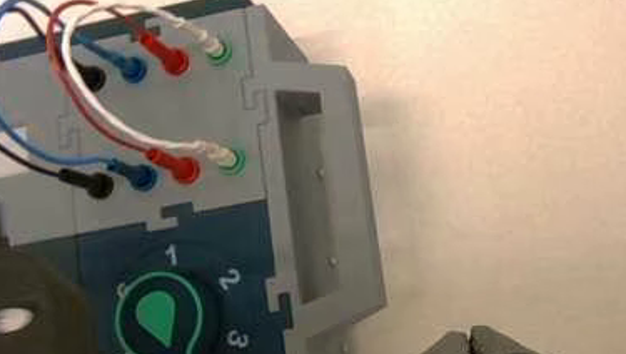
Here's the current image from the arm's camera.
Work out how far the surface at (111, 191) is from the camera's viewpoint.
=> 37.4 cm
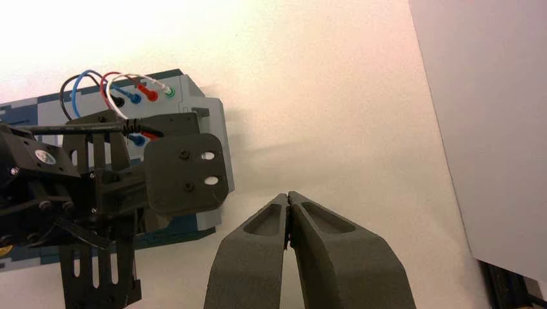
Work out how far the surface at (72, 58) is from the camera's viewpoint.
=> 47.6 cm
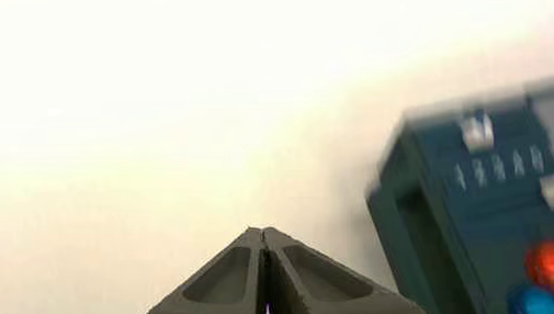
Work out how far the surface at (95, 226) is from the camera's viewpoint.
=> 42.2 cm
